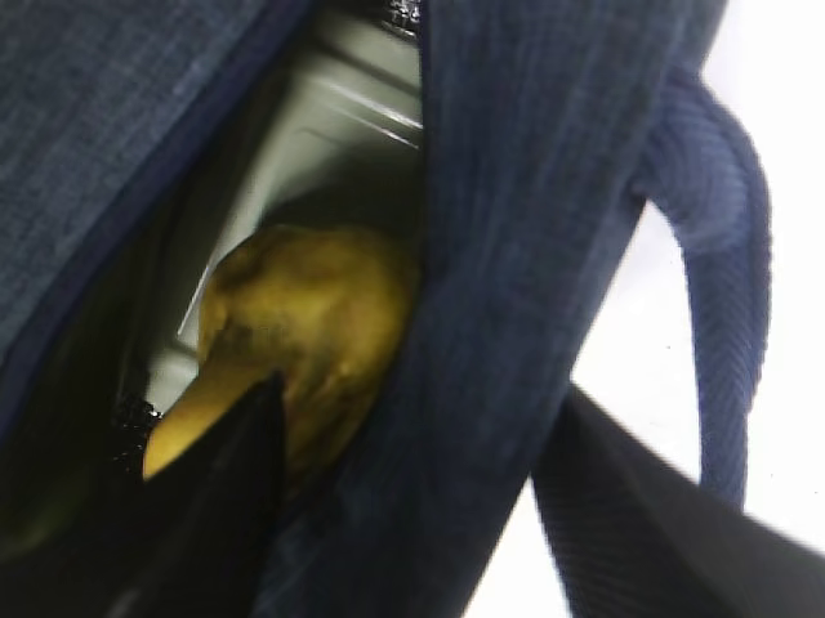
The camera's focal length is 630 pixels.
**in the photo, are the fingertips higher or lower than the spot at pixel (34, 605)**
In the photo, the fingertips appear higher than the spot at pixel (34, 605).

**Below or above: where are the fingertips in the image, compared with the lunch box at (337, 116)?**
In the image, the fingertips are below the lunch box at (337, 116).

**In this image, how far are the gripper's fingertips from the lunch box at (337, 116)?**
Around 11.2 cm, I'd say.

